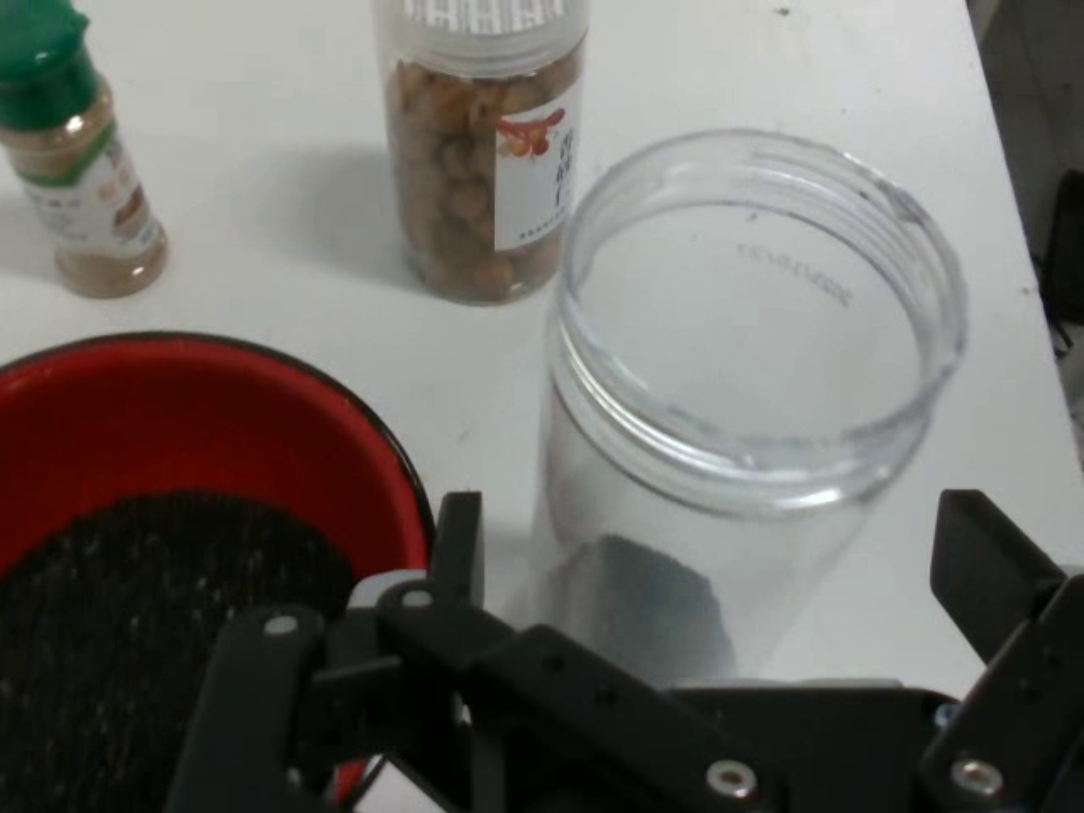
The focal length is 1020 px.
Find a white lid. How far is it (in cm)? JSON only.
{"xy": [461, 38], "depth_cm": 27.7}
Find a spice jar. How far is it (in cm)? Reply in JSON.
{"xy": [480, 71], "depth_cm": 28.6}
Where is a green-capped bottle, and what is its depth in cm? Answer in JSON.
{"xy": [70, 156], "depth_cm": 31.5}
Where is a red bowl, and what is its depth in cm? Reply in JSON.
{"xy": [110, 419], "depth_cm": 29.5}
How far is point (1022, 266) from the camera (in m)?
0.394
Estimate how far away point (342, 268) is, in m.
0.380
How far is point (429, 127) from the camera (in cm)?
31.2
